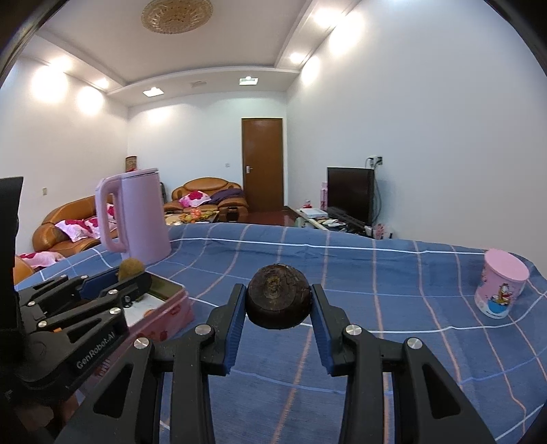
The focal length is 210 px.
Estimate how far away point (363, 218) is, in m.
1.563
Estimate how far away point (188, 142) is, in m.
3.769
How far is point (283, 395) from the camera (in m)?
0.151
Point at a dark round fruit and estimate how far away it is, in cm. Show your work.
Pixel: (278, 301)
Opposite edges: (246, 296), (311, 296)
Apparent span = 311 − 246 = 65 px
Actual span ≈ 3.5 cm
Depth = focal length × actual span / apparent span = 210 × 3.5 / 65 = 11.3 cm
